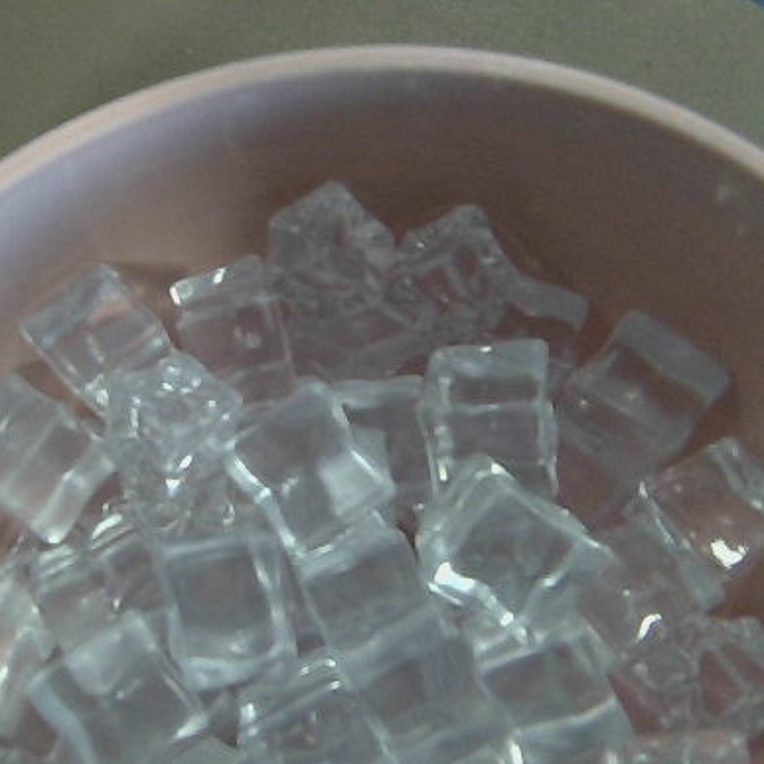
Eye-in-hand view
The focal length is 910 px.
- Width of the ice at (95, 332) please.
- 20 millimetres
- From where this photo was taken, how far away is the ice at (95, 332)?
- 172 millimetres
